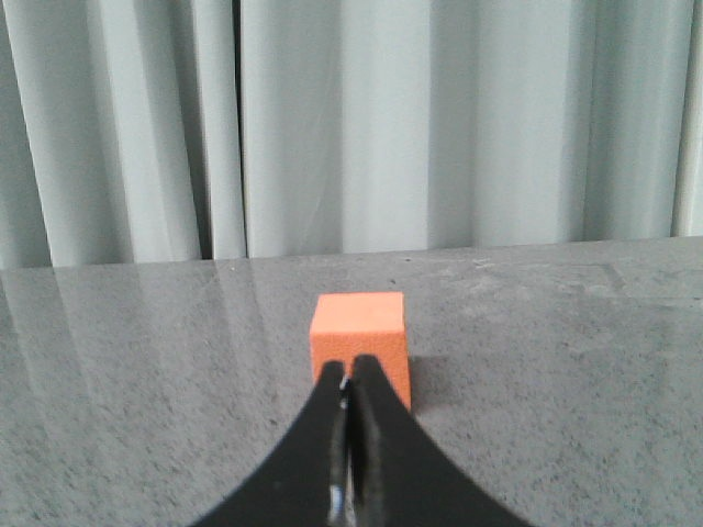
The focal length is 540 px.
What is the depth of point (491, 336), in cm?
44.0
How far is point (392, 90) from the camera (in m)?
0.624
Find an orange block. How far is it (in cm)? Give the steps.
Position in the image: (353, 324)
Edges: (311, 353), (407, 349)
Span in pixels = √((407 - 311)² + (353 - 349)²) = 96 px
Physical span ≈ 5.7 cm
Distance from the camera = focal length × physical span / span in pixels = 540 × 5.7 / 96 = 32.1 cm
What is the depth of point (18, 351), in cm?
46.6
